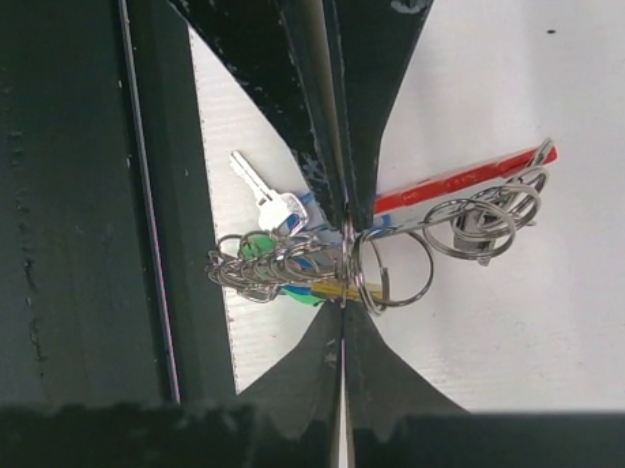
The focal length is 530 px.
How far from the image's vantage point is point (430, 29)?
261 mm

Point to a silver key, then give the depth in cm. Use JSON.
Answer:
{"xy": [260, 196], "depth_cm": 26.8}

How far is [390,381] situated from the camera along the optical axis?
0.089 m

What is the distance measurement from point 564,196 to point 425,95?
0.275ft

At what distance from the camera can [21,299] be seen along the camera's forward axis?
27.9 cm

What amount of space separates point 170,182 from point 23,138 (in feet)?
0.258

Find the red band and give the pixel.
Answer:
(455, 185)

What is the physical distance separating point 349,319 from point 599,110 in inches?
7.73

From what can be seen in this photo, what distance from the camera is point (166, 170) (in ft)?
0.907

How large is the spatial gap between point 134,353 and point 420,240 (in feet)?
0.510

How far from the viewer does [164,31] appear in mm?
278

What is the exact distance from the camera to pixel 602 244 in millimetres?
249

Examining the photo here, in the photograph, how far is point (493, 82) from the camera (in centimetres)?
25.7

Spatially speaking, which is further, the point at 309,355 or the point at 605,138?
the point at 605,138

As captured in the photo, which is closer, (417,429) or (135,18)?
(417,429)

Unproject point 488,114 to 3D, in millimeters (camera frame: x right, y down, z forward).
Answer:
(86, -58, 257)

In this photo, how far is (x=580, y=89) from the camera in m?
0.252

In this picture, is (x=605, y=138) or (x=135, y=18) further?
(x=135, y=18)

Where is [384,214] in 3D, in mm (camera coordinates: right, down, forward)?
(35, -9, 258)
